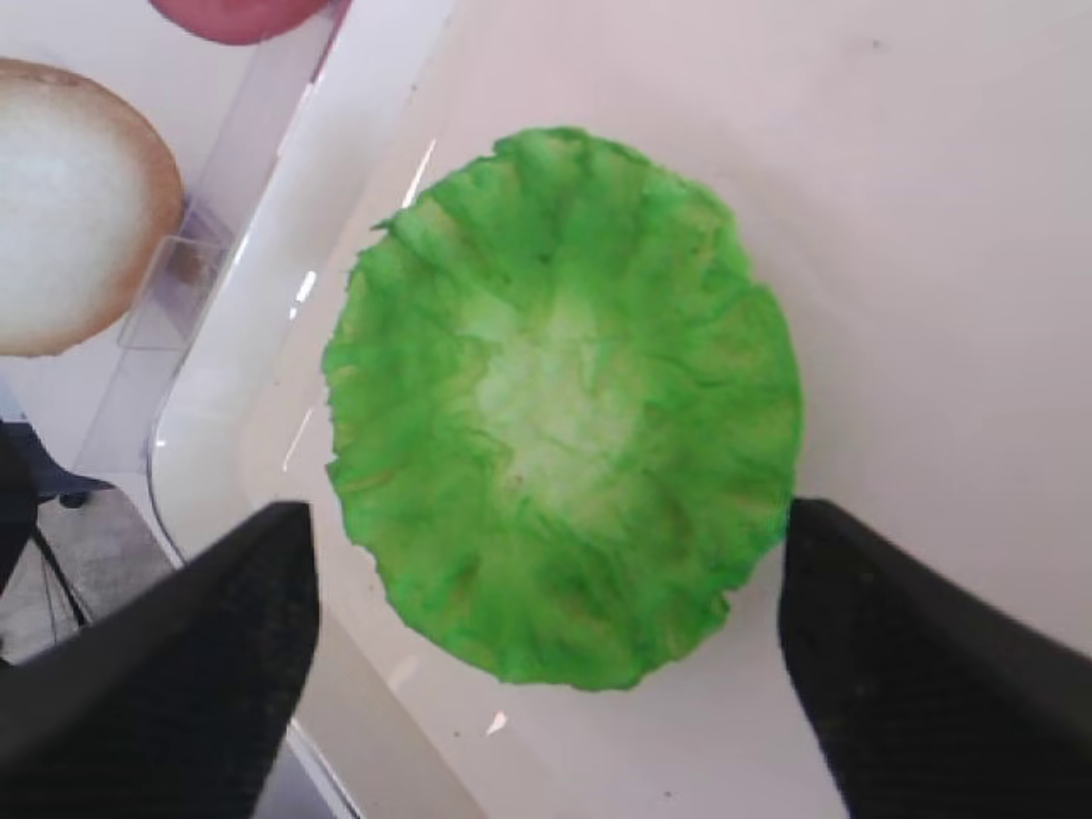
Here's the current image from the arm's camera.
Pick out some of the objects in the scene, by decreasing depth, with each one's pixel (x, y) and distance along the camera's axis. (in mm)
- clear plastic container: [226, 115]; 284 mm
- white plastic tray: [911, 183]; 160 mm

